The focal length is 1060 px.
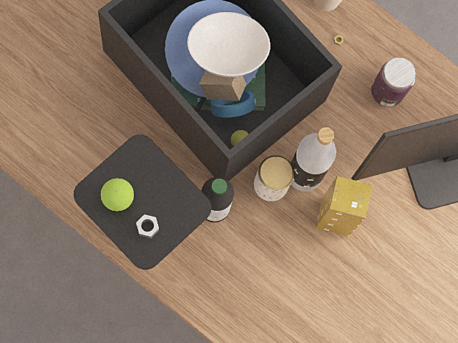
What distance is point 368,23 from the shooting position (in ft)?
7.809

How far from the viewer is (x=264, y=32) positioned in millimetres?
2167

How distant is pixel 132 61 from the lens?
7.095ft

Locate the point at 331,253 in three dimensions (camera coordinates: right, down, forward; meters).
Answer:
(0.217, 0.173, 2.243)

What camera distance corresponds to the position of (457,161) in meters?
2.301

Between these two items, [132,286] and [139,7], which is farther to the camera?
[132,286]

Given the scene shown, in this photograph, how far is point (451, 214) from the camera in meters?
2.281

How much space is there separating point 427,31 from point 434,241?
107.2 cm

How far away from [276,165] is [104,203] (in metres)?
0.381

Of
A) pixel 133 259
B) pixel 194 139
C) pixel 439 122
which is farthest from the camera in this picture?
pixel 194 139

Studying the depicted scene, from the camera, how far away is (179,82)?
2.227 metres

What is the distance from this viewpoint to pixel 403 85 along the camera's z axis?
2.217 meters

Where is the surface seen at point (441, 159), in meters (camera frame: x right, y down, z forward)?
(0.460, -0.026, 2.300)

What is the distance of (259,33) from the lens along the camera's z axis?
7.148 feet

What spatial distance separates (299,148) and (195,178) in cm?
27.5

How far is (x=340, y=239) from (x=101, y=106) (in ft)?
1.929
